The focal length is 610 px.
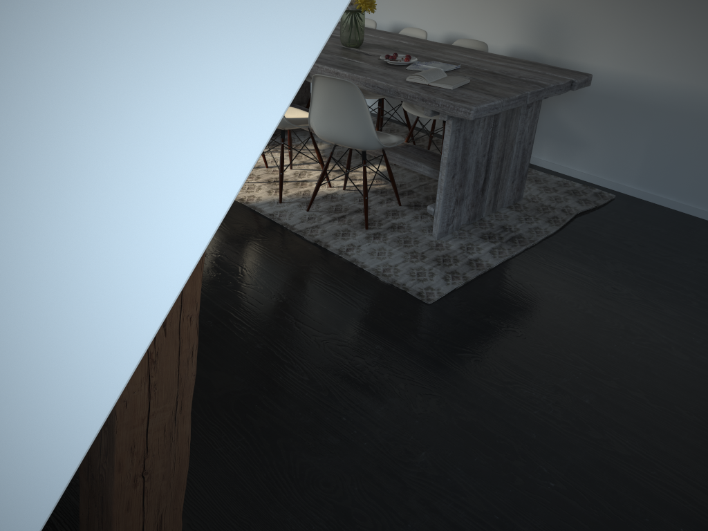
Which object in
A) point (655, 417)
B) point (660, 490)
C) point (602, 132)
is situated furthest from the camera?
point (602, 132)

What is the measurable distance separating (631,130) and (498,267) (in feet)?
5.02

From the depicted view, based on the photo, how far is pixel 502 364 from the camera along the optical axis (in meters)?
2.36

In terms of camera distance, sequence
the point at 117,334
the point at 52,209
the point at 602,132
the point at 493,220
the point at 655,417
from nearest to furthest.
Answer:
the point at 52,209 < the point at 117,334 < the point at 655,417 < the point at 493,220 < the point at 602,132

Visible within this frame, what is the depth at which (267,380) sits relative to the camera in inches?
87.1

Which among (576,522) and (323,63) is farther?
(323,63)

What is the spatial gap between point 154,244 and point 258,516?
1614 mm

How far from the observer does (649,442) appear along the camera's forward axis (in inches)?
80.2

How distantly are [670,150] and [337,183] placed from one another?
6.62 ft

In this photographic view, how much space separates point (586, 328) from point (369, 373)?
99 cm

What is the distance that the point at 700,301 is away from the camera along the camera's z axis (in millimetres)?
2837

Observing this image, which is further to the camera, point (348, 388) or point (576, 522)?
point (348, 388)

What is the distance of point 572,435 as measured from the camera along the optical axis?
2049 mm

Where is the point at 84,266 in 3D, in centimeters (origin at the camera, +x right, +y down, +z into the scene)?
(-11, 0, 26)

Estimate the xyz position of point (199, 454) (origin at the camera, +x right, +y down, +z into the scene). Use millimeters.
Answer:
(-479, 586, 1900)

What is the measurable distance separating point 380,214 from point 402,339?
1.16 meters

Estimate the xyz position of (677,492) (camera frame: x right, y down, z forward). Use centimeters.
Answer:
(98, 69, 186)

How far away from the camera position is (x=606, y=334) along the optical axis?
2.57 meters

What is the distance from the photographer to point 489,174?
3.36m

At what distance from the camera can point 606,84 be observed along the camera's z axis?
3.81 metres

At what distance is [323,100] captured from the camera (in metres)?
3.06

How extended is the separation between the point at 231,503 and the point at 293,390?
0.51 meters

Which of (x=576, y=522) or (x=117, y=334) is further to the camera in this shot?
(x=576, y=522)
